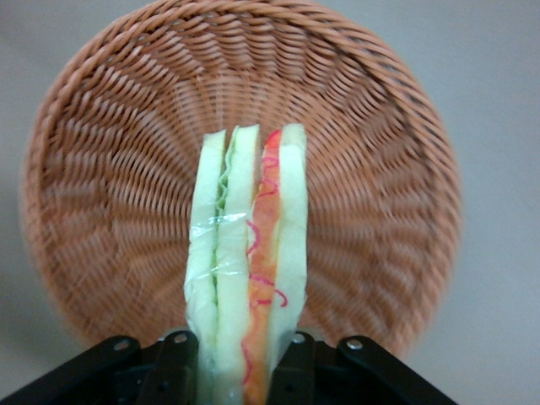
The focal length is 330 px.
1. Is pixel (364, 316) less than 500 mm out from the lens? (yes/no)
Yes.
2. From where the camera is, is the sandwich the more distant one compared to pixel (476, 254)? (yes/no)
No.
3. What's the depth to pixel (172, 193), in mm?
Close to 260 mm.
